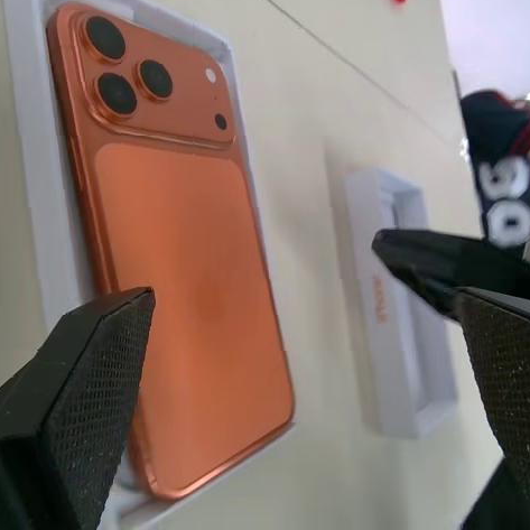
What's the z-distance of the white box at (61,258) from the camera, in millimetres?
135 mm or so.
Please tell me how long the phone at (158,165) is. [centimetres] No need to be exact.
That's around 16 cm.
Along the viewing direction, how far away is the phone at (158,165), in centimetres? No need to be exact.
Maybe 15 cm.
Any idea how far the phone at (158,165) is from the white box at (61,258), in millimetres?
It's about 45 mm.
